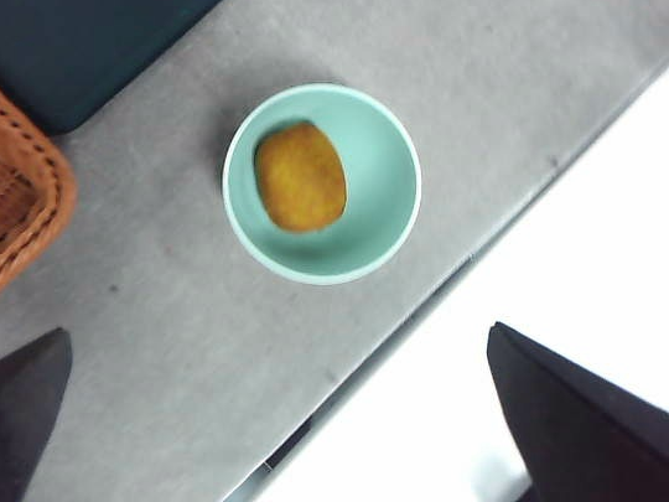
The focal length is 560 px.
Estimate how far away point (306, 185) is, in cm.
35.0
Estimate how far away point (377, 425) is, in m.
0.382
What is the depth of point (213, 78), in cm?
39.7
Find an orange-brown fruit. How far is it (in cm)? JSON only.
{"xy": [300, 175], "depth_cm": 34.9}
